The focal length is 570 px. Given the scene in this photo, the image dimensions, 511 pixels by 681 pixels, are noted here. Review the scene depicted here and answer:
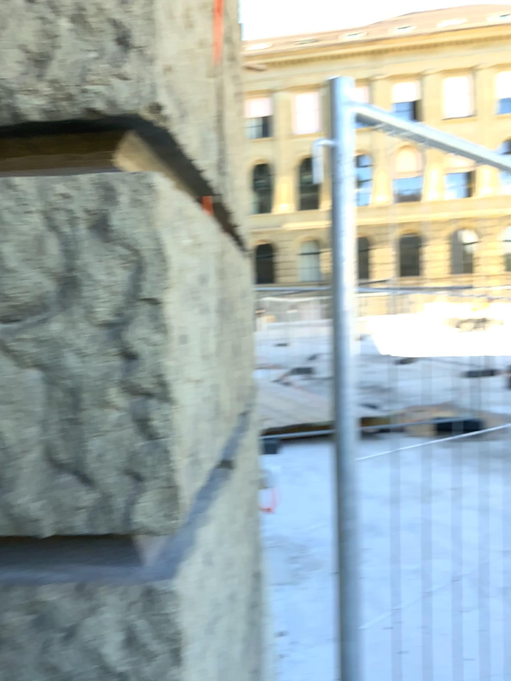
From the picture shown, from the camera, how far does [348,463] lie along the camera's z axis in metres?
0.99

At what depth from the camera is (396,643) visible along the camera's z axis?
2.91 m

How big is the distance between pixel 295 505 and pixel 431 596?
1652 mm

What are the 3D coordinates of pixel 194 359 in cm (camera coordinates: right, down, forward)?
(-9, 3, 85)

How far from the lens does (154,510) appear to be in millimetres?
702

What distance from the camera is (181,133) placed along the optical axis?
2.81ft

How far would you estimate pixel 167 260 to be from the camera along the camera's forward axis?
2.36 feet

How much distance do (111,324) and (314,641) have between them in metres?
2.79

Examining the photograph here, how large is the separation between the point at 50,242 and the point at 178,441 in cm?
29

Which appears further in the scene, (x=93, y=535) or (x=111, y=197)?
(x=93, y=535)

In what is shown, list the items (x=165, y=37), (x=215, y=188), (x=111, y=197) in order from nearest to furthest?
1. (x=111, y=197)
2. (x=165, y=37)
3. (x=215, y=188)

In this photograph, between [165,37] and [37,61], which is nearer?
[37,61]

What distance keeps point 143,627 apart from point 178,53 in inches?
30.6

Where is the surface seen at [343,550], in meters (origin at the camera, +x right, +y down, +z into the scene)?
(0.16, 0.38, 1.03)

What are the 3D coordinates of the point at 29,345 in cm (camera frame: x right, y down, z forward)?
(-28, 1, 70)

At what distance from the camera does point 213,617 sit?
3.10 ft

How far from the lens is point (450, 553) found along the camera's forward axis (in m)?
3.88

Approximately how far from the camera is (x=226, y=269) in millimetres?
1341

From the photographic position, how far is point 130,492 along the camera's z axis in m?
0.71

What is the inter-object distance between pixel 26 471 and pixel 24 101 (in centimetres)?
45

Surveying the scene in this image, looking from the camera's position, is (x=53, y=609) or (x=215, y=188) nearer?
(x=53, y=609)

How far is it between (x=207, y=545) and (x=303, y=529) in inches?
143

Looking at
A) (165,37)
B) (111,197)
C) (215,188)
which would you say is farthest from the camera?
(215,188)
